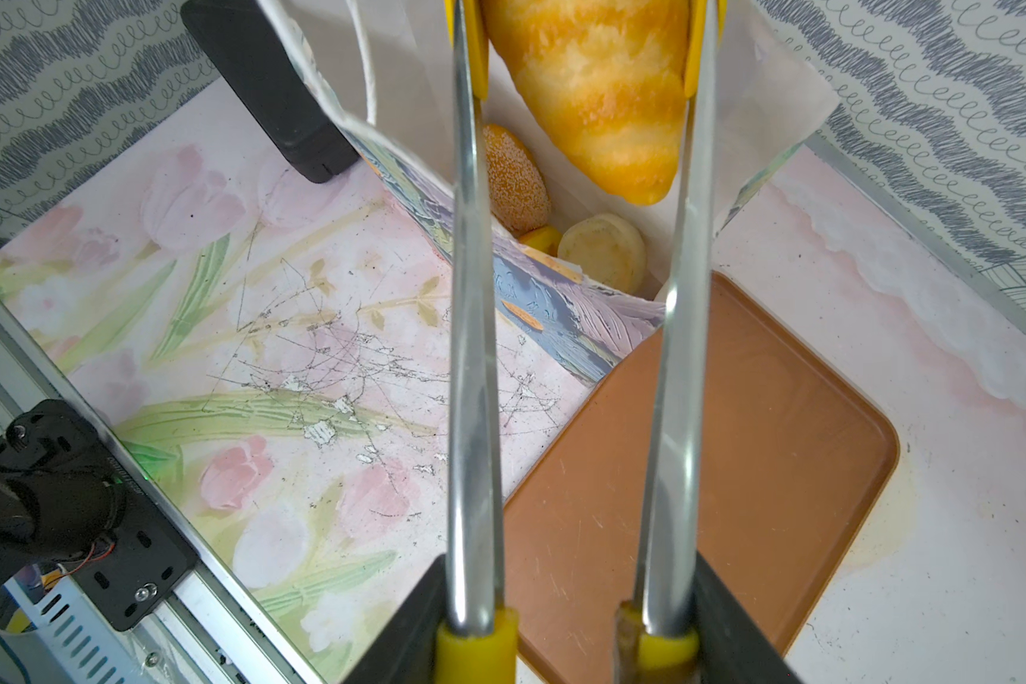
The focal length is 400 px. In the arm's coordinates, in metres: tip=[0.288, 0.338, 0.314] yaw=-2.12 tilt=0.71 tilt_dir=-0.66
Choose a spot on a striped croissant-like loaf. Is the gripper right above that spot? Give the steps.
Striped croissant-like loaf: at (593, 52)
Going straight down, the gripper lands at: (535, 482)
Gap right in the image: about 0.004 m
Gap up in the image: about 0.115 m
Image right, in the arm's axes = (cos(yaw), sin(yaw)) = (cos(-2.12), sin(-2.12)) = (-0.522, -0.853)
Image up, in the arm's axes = (-sin(yaw), cos(yaw)) = (0.853, -0.522)
Move = gap right * image right + gap up * image up = 0.004 * (-0.522, -0.853) + 0.115 * (0.853, -0.522) = (0.096, -0.063) m
New position = tip + move = (0.288, 0.338) + (0.096, -0.063) = (0.384, 0.275) m
Length of the move = sqrt(0.096^2 + (-0.063)^2) = 0.115 m
Lined up (within 0.02 m)? 0.115 >= 0.02, so no
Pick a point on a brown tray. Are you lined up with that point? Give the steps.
Brown tray: at (800, 444)
Going straight down, the gripper lands at: (535, 482)
Gap right in the image: about 0.261 m
Gap up in the image: about 0.035 m
Image right, in the arm's axes = (cos(yaw), sin(yaw)) = (cos(-2.12), sin(-2.12)) = (-0.522, -0.853)
Image up, in the arm's axes = (-sin(yaw), cos(yaw)) = (0.853, -0.522)
Move = gap right * image right + gap up * image up = 0.261 * (-0.522, -0.853) + 0.035 * (0.853, -0.522) = (-0.106, -0.241) m
New position = tip + move = (0.288, 0.338) + (-0.106, -0.241) = (0.182, 0.097) m
Length of the move = sqrt((-0.106)^2 + (-0.241)^2) = 0.263 m
Lined up (within 0.02 m)? 0.263 >= 0.02, so no
